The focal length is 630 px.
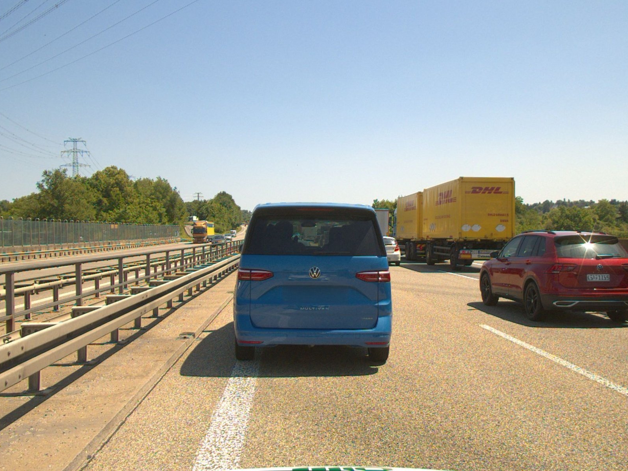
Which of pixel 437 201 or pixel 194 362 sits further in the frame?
pixel 437 201

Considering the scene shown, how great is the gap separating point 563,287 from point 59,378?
8.40 m

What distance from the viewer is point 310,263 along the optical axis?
23.2 feet

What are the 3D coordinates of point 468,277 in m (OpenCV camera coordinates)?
(5.96, 1.55, 24.46)

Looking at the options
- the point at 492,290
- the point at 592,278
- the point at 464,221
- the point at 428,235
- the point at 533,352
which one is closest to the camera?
the point at 533,352

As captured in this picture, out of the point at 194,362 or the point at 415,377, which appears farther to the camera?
the point at 194,362

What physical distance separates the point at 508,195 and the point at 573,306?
18.2 metres

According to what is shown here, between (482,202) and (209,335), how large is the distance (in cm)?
2116

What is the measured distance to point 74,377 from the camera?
252 inches

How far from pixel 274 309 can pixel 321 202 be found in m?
1.37

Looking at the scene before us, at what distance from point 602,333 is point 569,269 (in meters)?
1.19

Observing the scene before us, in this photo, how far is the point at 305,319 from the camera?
7.05m

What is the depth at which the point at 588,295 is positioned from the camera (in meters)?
11.0

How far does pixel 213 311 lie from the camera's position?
12.0 m

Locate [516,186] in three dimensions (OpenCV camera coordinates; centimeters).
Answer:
(908, -209, 2852)

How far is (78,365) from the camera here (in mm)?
6967

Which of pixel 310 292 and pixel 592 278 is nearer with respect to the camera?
pixel 310 292

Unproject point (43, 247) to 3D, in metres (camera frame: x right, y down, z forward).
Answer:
(-26.45, 1.14, 61.72)

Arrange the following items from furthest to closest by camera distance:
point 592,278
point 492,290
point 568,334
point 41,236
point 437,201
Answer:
point 41,236
point 437,201
point 492,290
point 592,278
point 568,334

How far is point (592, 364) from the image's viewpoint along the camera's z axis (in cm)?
776

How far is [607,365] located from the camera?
7722 mm

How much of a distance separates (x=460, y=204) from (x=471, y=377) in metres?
22.3

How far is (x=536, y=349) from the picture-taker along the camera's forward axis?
343 inches
